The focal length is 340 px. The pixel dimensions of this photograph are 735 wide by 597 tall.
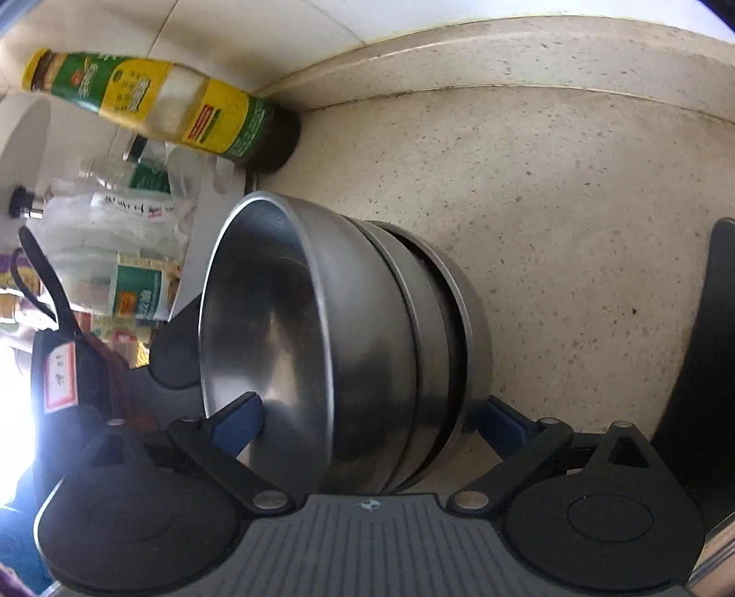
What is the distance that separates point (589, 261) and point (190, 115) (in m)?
0.281

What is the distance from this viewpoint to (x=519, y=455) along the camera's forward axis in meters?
0.069

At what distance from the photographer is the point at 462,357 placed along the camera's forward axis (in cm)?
10.4

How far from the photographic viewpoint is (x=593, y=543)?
0.037 metres

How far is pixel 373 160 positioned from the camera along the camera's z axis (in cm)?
21.3

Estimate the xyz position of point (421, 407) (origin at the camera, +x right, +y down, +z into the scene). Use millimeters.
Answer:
(15, 24, 91)

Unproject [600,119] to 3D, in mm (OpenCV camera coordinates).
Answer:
(113, -97, 116)

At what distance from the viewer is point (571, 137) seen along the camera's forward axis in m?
0.128

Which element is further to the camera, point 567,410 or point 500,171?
point 500,171

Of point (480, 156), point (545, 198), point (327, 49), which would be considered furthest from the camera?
point (327, 49)

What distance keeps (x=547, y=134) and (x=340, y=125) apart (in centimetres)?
16.5

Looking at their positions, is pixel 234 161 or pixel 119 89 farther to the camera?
pixel 234 161

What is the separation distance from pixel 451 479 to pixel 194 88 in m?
0.314

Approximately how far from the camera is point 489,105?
0.518 feet

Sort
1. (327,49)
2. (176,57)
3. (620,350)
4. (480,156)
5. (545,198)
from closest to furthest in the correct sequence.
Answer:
1. (620,350)
2. (545,198)
3. (480,156)
4. (327,49)
5. (176,57)

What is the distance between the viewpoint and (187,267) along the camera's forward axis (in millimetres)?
270

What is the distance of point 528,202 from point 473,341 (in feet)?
0.285

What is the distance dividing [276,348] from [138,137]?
1.291ft

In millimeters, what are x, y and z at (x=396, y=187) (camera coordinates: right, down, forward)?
(17, -80, 198)

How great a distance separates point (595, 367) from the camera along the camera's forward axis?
0.118m

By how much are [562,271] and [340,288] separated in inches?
4.16

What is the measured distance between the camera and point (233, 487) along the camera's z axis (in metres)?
0.058
